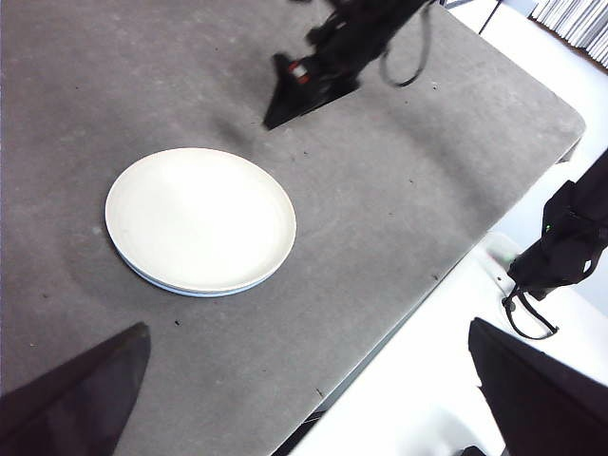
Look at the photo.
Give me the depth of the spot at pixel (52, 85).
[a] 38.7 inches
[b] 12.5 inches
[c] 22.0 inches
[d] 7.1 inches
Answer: c
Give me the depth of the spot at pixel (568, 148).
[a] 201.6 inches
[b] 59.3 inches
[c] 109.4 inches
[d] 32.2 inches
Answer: d
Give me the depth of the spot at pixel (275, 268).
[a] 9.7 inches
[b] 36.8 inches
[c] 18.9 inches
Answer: c
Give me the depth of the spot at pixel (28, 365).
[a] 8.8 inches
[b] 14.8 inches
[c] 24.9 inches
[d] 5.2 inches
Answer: b
